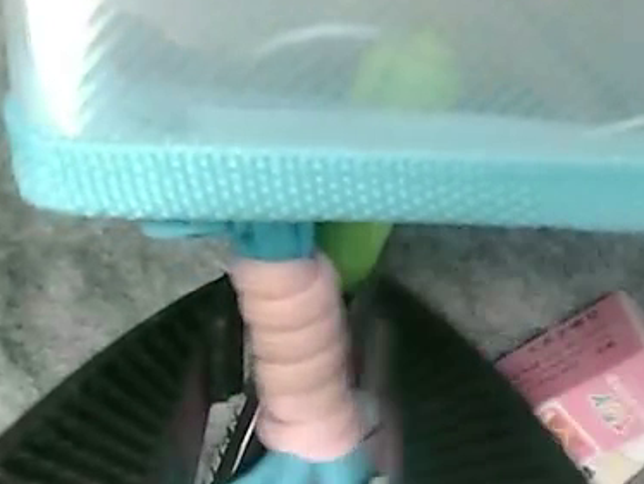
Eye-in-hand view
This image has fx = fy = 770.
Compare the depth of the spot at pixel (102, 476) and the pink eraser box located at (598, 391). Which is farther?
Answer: The pink eraser box located at (598, 391)
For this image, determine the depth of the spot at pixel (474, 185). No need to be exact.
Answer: 99 millimeters
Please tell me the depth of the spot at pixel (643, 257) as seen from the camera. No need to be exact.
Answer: 134 millimeters
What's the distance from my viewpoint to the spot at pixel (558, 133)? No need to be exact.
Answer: 122 millimeters
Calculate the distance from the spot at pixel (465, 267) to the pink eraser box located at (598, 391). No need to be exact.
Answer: 28 millimeters
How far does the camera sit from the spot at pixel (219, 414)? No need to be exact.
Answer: 142 millimeters
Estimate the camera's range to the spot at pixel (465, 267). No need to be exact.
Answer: 135 millimeters
